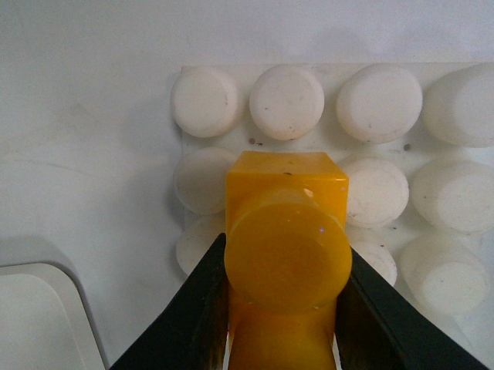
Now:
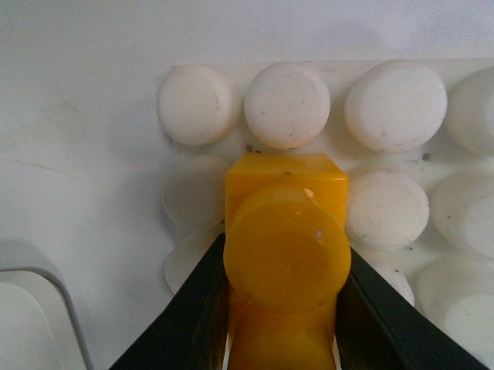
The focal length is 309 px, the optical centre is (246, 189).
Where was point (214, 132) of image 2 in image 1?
[222, 126]
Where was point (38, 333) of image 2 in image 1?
[53, 317]
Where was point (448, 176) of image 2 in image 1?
[425, 164]
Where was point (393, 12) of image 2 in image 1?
[376, 22]
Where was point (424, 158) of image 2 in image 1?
[405, 148]
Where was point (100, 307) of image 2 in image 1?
[110, 293]
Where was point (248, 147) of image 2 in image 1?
[251, 140]
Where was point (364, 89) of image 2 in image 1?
[353, 88]
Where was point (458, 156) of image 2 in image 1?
[433, 146]
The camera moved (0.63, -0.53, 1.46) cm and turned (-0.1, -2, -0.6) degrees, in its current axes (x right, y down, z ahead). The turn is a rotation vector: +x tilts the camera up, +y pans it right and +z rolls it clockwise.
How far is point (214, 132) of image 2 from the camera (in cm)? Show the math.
In image 1: (222, 126)
Lens distortion: small
With the camera's turn undone = (222, 126) rotated by (0.1, 2, 0.6) degrees = (233, 125)
Parallax in x = 233 − 214 = 19 px
Pixels from centre = 233 − 246 = -13 px
Depth = (focal length × move right − pixels from centre × move ahead) / parallax = (309 × 0.63 − (-13) × 1.46) / 19 = (194.67 − (-18.98)) / 19 = 213.65 / 19 = 11.2 cm
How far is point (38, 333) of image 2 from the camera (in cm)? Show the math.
In image 1: (53, 317)
Lens distortion: small
With the camera's turn undone = (53, 317) rotated by (0.1, 2, 0.6) degrees = (67, 312)
Parallax in x = 67 − 38 = 29 px
Pixels from centre = 67 − 246 = -179 px
Depth = (focal length × move right − pixels from centre × move ahead) / parallax = (309 × 0.63 − (-179) × 1.46) / 29 = (194.67 − (-261.34)) / 29 = 456.01 / 29 = 15.7 cm
